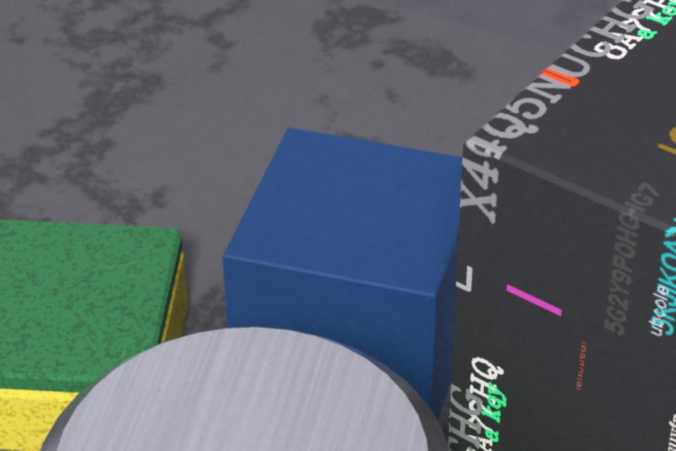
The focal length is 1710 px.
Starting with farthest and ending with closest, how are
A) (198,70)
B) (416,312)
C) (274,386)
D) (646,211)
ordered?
1. (198,70)
2. (416,312)
3. (274,386)
4. (646,211)

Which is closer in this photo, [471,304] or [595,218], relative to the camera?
[595,218]

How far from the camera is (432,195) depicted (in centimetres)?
42.1

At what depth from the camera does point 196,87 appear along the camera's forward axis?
0.54 meters

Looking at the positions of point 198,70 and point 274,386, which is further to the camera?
point 198,70

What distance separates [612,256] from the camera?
262 mm

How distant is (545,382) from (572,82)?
5.1 cm

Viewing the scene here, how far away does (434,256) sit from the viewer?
404 mm

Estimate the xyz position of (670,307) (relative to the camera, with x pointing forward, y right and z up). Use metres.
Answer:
(0.261, 0.051, -0.013)

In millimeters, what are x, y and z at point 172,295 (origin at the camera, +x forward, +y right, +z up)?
(440, -42, -18)

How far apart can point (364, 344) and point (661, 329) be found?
15.3 centimetres

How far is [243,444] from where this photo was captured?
267 millimetres

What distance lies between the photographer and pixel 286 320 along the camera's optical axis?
41.3 centimetres

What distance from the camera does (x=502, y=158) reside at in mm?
266

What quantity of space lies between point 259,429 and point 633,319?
6.1 cm

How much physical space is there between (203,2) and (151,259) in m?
0.17

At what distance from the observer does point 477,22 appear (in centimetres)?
220.3
